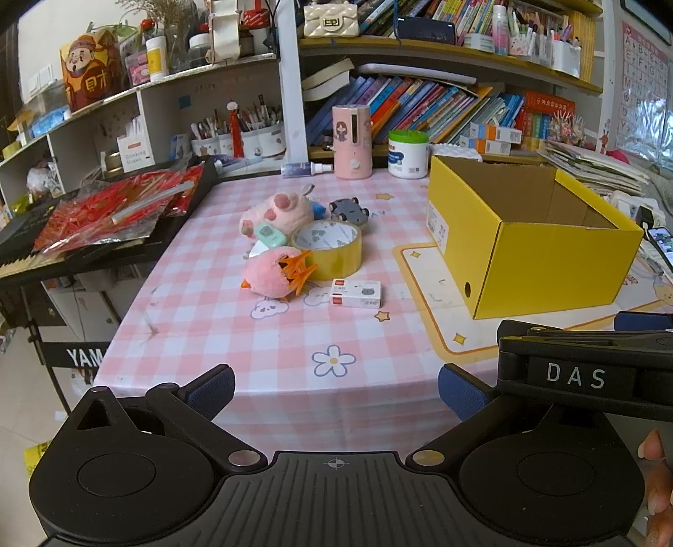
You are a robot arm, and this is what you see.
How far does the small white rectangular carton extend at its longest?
5.8 centimeters
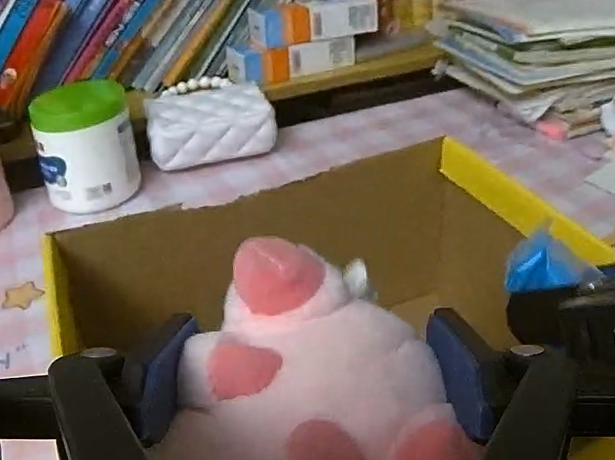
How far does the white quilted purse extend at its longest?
12.5 centimeters
